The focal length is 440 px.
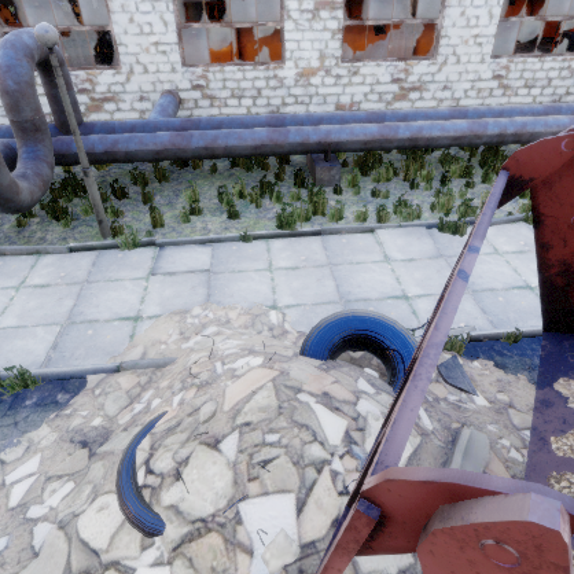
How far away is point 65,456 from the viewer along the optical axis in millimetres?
4583

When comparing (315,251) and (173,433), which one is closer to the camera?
(173,433)

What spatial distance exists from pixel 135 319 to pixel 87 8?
50.6 metres

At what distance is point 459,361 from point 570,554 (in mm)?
4817

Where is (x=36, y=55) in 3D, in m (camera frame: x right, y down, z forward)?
(-4.45, -4.13, 7.86)

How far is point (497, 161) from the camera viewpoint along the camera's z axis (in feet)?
34.4

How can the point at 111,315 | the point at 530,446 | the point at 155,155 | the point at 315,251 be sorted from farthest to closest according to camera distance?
1. the point at 155,155
2. the point at 315,251
3. the point at 111,315
4. the point at 530,446

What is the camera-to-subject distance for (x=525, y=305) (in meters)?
6.44

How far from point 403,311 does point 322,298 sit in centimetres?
121

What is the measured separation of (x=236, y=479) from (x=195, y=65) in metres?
12.0

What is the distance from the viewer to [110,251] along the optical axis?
25.9ft

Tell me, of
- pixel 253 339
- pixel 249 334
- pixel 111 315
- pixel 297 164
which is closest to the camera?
pixel 253 339

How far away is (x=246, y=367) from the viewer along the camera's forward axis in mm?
4321

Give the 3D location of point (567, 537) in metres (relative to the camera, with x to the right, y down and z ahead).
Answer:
(0.58, 0.52, 0.90)

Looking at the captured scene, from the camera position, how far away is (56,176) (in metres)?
10.7

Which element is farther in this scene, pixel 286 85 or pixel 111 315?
pixel 286 85

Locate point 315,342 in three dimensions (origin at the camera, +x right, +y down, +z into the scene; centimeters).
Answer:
(32, 61, 485)

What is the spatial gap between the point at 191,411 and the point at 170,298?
2990 mm

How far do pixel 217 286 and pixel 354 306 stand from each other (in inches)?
86.0

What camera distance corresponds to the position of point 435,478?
111cm

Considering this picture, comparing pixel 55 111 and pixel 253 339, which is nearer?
pixel 253 339

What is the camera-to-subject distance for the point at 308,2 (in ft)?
37.9

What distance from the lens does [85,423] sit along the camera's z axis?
4898 millimetres
